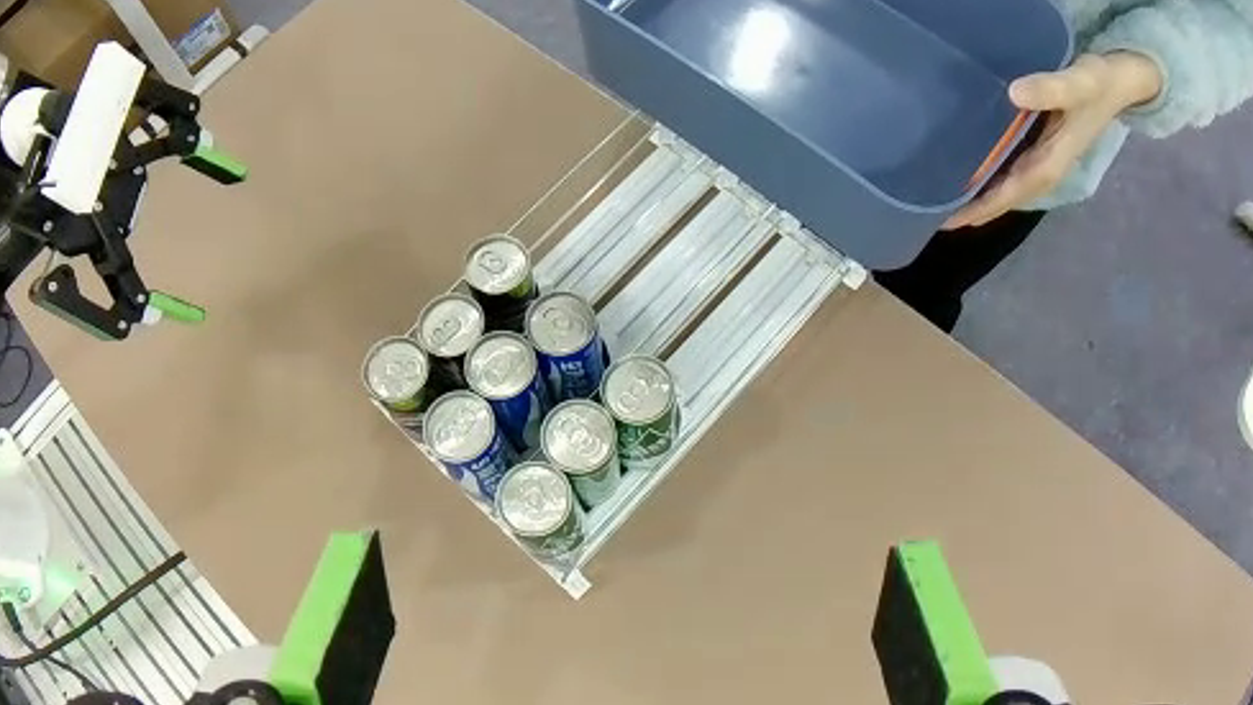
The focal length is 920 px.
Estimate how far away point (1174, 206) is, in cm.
183.6
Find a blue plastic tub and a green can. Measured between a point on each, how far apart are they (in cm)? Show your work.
Blue plastic tub: pixel (769, 8), depth ≈ 65.4 cm
Green can: pixel (639, 393), depth ≈ 63.2 cm
Difference across the image ≈ 29.6 cm
Depth difference = 65.4 - 63.2 = 2.2 cm
Straight-line distance = √(difference across the image² + depth difference²) = √(29.6² + 2.2²) = 29.7 cm
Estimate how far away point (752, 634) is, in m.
0.691
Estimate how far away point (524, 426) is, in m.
0.676
